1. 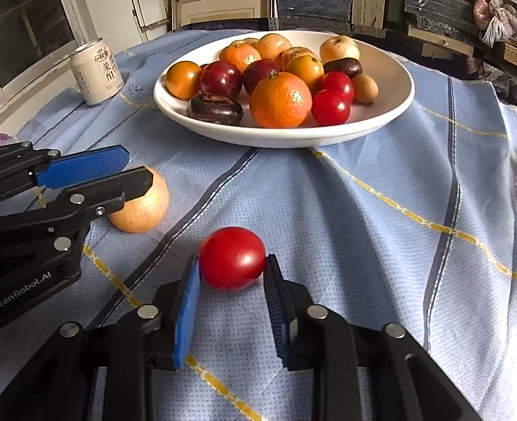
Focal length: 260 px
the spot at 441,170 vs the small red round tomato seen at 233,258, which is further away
spot at 441,170
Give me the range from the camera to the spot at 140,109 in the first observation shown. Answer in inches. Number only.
10.4
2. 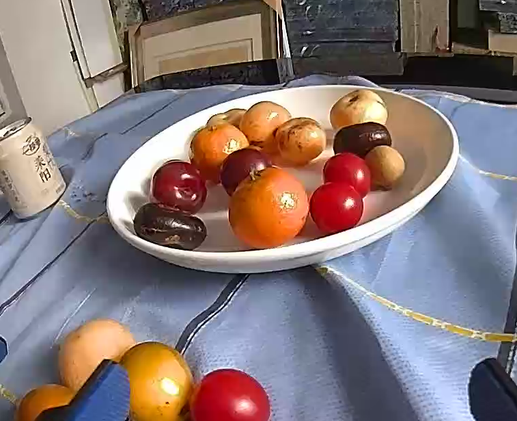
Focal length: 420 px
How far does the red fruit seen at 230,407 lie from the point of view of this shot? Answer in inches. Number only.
5.9
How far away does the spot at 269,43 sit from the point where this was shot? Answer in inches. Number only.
53.2
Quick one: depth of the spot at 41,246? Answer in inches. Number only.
13.1
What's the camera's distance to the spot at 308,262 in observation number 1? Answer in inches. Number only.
5.4
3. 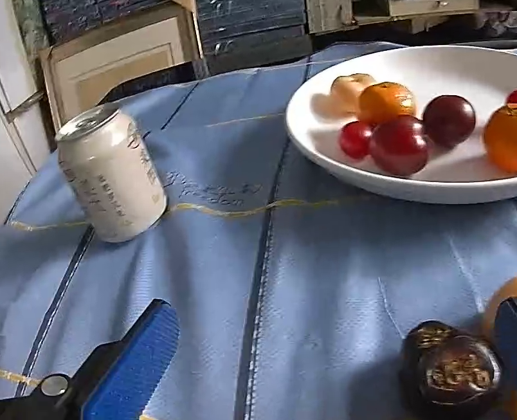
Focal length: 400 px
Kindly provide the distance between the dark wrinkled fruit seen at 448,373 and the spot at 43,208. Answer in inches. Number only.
15.3
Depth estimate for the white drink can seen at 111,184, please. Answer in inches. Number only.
10.4
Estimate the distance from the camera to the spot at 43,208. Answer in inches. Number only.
14.6
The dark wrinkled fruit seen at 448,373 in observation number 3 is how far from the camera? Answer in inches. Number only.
5.2
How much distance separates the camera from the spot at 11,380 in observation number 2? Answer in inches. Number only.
8.3
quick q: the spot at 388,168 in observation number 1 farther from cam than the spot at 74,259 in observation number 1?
Yes.
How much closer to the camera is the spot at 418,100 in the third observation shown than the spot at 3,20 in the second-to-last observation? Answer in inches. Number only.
32.3
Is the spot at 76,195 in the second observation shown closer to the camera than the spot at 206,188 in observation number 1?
No.
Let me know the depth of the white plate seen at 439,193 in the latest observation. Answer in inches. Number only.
8.0
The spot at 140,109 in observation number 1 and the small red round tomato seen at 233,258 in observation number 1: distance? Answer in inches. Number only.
9.5
